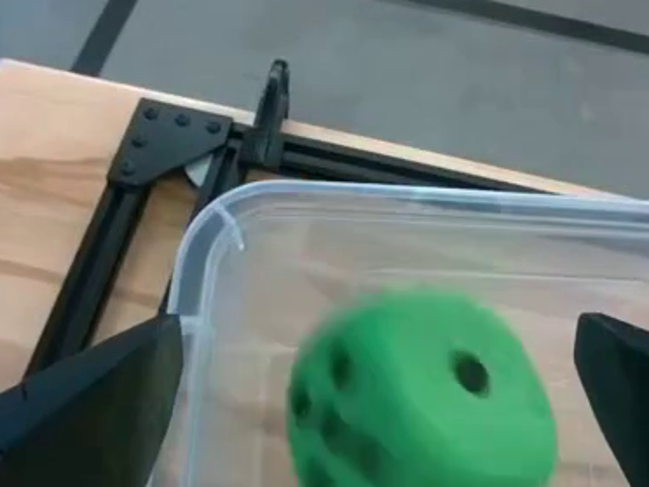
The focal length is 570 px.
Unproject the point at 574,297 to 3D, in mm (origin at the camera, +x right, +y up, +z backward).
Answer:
(153, -33, -343)

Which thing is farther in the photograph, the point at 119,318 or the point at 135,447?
the point at 119,318

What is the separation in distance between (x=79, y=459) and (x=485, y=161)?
1435 millimetres

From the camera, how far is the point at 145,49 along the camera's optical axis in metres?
1.444

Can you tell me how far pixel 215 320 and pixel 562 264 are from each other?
215 millimetres

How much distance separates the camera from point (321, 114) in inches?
56.79

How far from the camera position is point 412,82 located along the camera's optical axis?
1518mm

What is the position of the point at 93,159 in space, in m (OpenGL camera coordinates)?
(-0.145, 0.053, -0.356)

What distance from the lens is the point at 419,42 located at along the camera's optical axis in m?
1.579

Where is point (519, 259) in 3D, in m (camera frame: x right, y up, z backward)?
(0.121, -0.010, -0.350)

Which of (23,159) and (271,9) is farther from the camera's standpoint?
(271,9)

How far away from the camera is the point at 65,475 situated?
2.73 inches

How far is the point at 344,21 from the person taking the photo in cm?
158.6

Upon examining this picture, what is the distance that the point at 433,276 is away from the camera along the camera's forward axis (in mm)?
343

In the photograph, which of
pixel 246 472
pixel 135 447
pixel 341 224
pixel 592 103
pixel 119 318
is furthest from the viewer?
pixel 592 103

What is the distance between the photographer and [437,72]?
154.0 cm

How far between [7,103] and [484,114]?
4.301ft

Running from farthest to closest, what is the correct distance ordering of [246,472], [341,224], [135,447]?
[341,224] > [246,472] > [135,447]

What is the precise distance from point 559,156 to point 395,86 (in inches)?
18.31

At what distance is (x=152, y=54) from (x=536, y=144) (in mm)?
1018

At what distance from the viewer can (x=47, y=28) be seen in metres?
1.417

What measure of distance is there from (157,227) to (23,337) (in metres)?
0.094
